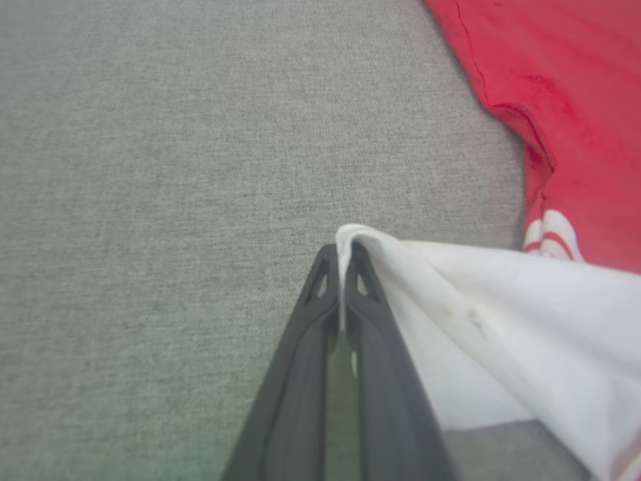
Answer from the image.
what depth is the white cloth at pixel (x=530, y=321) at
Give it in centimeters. roughly 9.1 cm
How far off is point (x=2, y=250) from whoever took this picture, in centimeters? roughly 12.4 cm
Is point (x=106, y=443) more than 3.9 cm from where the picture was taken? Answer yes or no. yes
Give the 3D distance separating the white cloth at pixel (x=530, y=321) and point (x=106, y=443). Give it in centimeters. roughly 12.6 cm
